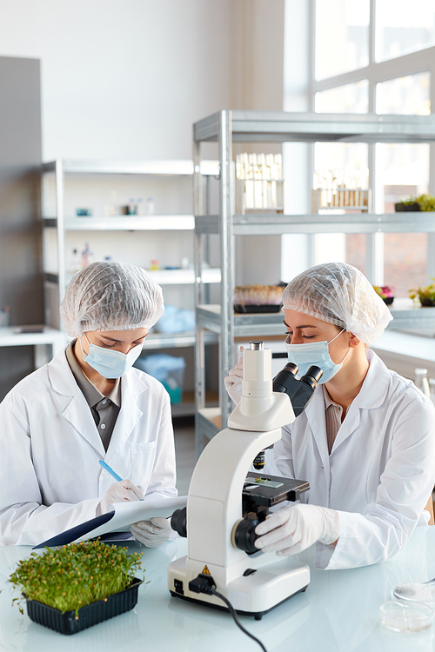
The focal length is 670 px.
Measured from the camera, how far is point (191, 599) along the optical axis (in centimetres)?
109

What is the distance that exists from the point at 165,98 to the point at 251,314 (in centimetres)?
244

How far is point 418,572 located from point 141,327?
2.81 feet

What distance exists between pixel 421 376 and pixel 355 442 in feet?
4.45

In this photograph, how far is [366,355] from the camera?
1667mm

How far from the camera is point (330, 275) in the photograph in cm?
161

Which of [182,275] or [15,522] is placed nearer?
[15,522]

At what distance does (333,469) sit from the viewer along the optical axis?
1.59m

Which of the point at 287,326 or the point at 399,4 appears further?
the point at 399,4

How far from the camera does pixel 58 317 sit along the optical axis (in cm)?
430

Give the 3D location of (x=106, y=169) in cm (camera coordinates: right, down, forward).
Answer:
(-71, -101, 430)

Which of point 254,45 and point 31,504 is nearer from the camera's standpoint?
point 31,504

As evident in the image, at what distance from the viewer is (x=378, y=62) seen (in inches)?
153

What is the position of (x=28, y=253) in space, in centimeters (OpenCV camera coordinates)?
(-128, -49, 455)

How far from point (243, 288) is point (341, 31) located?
217 centimetres

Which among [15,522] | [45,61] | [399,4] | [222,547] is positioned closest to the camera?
[222,547]

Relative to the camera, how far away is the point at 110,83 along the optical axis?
4.71m

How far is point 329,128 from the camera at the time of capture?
2.99m

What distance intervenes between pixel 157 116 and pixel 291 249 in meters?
1.41

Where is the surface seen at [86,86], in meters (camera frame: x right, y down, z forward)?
(-0.91, -1.66, 4.65)

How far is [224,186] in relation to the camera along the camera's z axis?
2883mm

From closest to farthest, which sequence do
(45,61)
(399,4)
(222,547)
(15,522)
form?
(222,547) → (15,522) → (399,4) → (45,61)

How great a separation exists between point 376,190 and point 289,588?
3.26 metres
